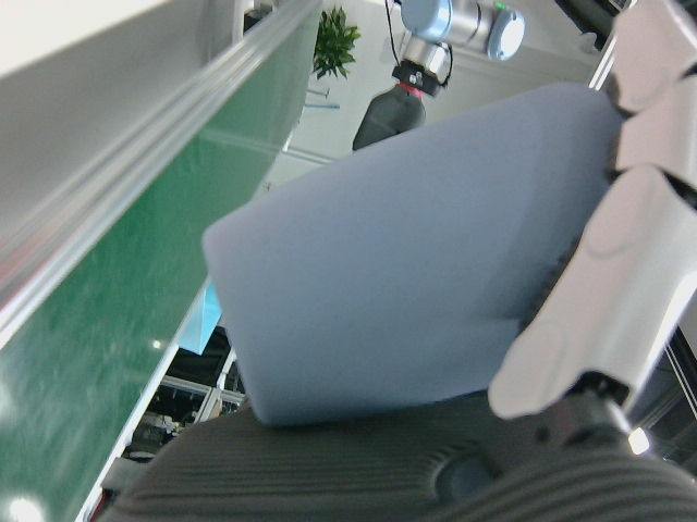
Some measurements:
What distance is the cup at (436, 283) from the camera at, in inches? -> Roughly 4.2 in
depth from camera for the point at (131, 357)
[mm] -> Roughly 550 mm
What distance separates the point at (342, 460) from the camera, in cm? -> Roughly 9.4 cm
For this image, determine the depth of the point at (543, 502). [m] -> Roughly 0.070 m
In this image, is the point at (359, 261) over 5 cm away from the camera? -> Yes
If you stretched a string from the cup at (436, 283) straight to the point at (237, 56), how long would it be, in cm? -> Roughly 70.9 cm
